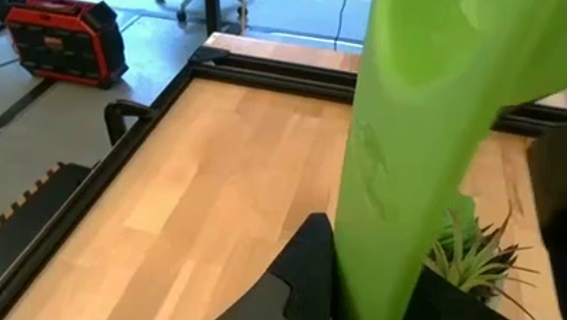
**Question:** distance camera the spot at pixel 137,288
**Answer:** 50.4 centimetres

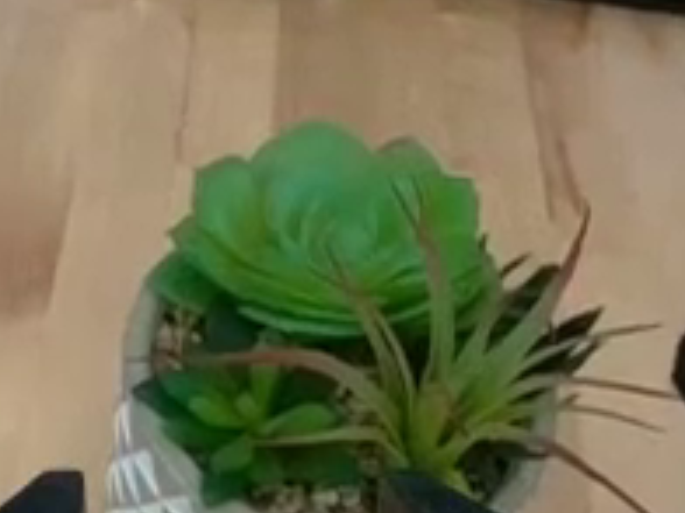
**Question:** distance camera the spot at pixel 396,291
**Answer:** 31.7 centimetres

